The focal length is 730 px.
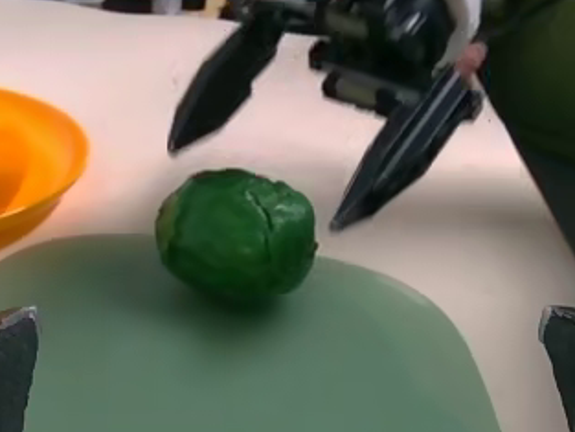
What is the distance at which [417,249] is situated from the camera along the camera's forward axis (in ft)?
1.195

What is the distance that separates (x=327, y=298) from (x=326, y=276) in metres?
0.017

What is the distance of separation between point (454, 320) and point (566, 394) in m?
0.219

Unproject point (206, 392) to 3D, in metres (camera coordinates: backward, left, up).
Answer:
(-0.250, 0.028, -0.062)

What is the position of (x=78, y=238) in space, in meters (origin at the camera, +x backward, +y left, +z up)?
(-0.328, 0.096, -0.010)

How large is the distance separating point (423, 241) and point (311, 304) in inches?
3.64

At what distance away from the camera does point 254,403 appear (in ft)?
0.816

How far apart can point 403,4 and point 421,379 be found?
13.8 cm

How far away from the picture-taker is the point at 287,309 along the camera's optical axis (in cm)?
30.0

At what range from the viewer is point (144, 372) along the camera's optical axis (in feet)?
0.832

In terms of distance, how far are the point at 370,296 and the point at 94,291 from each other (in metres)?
0.118

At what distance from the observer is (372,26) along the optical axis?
0.275 metres

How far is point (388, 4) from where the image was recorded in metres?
0.269

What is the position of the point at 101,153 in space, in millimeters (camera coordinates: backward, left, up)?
(-421, 109, 36)

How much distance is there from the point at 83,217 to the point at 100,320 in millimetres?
88

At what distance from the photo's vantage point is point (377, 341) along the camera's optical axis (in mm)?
290

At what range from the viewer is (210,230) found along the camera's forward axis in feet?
0.888

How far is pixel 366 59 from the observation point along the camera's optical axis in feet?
0.962
